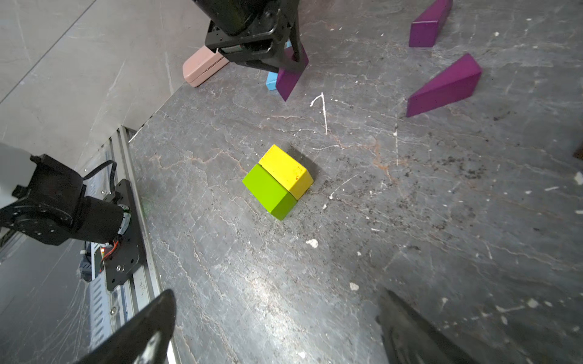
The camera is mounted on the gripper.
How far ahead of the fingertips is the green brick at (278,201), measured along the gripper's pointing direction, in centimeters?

12.5 cm.

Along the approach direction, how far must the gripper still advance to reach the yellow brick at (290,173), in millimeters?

145 mm.

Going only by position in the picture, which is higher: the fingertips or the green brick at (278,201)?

The green brick at (278,201).

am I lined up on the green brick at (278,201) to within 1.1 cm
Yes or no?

No.

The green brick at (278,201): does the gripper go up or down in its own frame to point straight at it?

Down.

